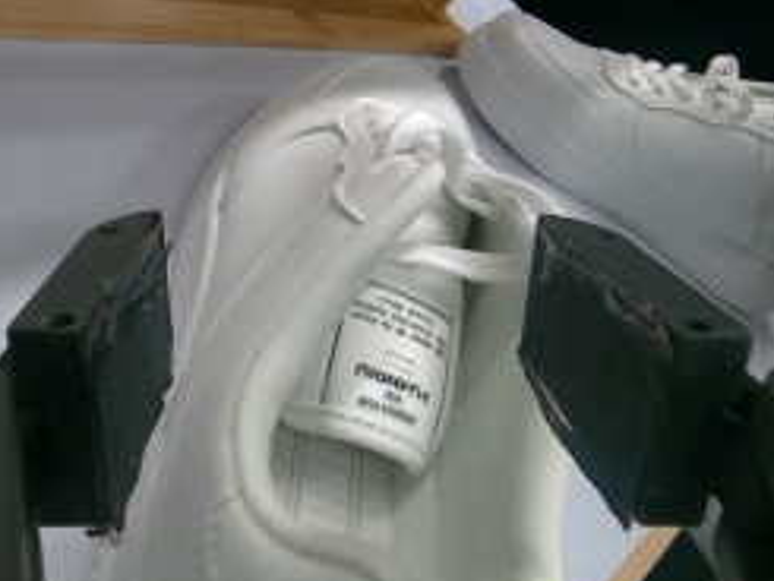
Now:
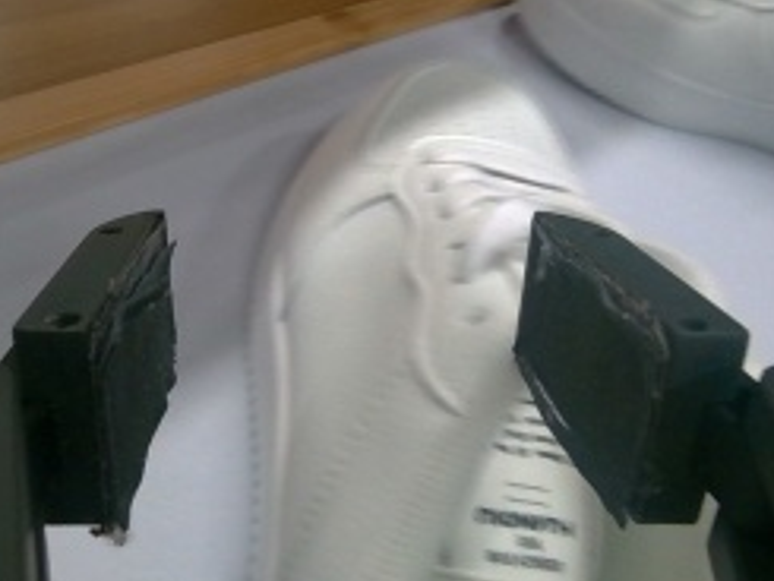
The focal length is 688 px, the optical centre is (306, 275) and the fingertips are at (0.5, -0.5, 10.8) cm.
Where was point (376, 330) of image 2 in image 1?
[299, 215]
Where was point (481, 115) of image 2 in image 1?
[417, 100]
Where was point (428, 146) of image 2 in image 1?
[371, 103]
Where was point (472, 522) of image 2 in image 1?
[352, 372]
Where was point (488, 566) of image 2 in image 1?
[358, 408]
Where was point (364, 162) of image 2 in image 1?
[314, 106]
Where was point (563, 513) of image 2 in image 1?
[423, 382]
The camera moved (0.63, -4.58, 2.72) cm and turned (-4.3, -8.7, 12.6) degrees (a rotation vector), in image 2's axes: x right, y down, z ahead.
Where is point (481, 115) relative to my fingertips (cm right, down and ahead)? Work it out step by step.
Match in image 1: (417, 100)
Lens distortion: small
Without the rotation = (417, 100) rotated by (4.3, 8.7, -12.6) degrees = (481, 4)
Parallax in y = 4 - 115 = -111 px
Pixels from centre = 4 - 275 = -271 px
Depth = (focal length * move down - pixels from centre * move ahead) / parallax = (688 * (-4.58) - (-271) * 2.72) / (-111) = (-3151.04 - (-737.12)) / (-111) = -2413.92 / (-111) = 21.7 cm
Right of the camera = (x - centre x) * depth / focal length = (481 - 306) * 21.7 / 688 = 5.5 cm
Down from the camera = (y - centre y) * depth / focal length = (115 - 275) * 21.7 / 688 = -5.0 cm
Offset = (right, down, depth) - fingertips = (5.5, -5.0, 21.7) - (0.5, -0.5, 10.8) = (5.0, -4.5, 10.9) cm
Would closing now pinch that exact spot? no
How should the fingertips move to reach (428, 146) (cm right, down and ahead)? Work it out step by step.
Match in image 1: (371, 103)
Lens distortion: small
Without the rotation = (371, 103) rotated by (4.3, 8.7, -12.6) degrees = (433, 20)
Parallax in y = 20 - 146 = -126 px
Pixels from centre = 20 - 275 = -255 px
Depth = (focal length * move down - pixels from centre * move ahead) / parallax = (688 * (-4.58) - (-255) * 2.72) / (-126) = (-3151.04 - (-693.6)) / (-126) = -2457.44 / (-126) = 19.5 cm
Right of the camera = (x - centre x) * depth / focal length = (428 - 306) * 19.5 / 688 = 3.5 cm
Down from the camera = (y - centre y) * depth / focal length = (146 - 275) * 19.5 / 688 = -3.7 cm
Offset = (right, down, depth) - fingertips = (3.5, -3.7, 19.5) - (0.5, -0.5, 10.8) = (3.0, -3.2, 8.7) cm
Would closing now pinch that exact spot? no
